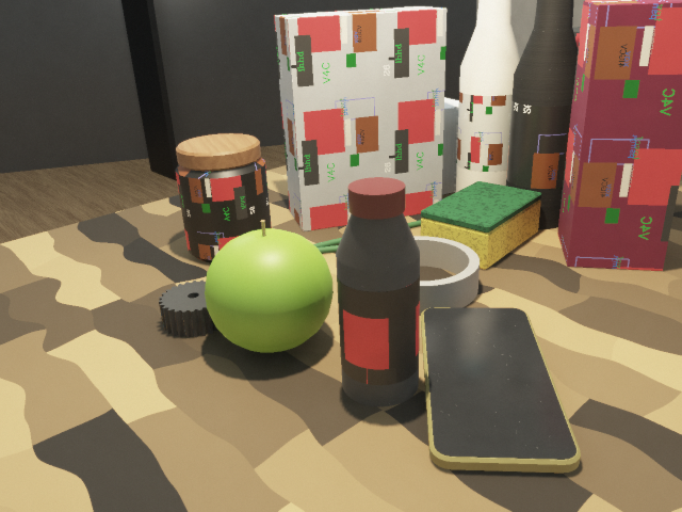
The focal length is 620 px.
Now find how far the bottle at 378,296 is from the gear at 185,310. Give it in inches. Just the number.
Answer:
6.4
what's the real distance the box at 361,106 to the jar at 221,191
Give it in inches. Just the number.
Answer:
6.2
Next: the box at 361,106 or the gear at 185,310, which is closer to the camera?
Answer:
gear
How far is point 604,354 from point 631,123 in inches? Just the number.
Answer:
7.0
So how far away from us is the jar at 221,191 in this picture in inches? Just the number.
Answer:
20.0
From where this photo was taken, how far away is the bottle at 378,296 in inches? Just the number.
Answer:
12.8
